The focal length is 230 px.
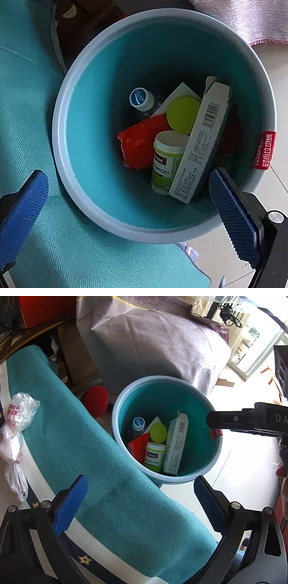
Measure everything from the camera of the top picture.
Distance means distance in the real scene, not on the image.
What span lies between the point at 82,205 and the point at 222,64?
214mm

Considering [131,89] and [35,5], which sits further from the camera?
[35,5]

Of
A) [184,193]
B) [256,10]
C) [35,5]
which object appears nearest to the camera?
[256,10]

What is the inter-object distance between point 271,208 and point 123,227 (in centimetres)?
47.8

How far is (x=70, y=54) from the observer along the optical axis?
599 mm

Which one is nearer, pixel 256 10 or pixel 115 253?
pixel 256 10

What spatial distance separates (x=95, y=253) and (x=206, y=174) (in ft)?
0.527

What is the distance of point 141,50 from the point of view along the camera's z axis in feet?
0.858

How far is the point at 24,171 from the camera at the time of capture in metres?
0.203

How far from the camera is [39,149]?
23.4 centimetres

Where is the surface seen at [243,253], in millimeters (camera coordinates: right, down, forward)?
(38, 42, 73)

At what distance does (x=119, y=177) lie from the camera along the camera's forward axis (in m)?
0.315

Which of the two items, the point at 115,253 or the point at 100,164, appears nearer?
the point at 115,253

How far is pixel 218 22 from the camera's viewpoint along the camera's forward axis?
0.587ft

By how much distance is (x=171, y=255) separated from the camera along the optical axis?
10.99 inches

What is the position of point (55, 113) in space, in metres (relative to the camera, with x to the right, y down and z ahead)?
(-0.103, -0.034, 0.249)

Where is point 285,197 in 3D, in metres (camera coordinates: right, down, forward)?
(0.371, 0.152, 0.500)

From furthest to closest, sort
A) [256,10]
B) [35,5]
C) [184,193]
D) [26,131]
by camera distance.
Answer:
[35,5], [184,193], [26,131], [256,10]

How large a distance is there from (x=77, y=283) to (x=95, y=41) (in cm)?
25.6

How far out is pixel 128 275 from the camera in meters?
0.216

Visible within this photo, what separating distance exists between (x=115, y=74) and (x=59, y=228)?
20.5 centimetres

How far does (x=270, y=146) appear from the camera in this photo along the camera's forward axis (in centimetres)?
15.9

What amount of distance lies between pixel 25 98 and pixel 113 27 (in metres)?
0.141
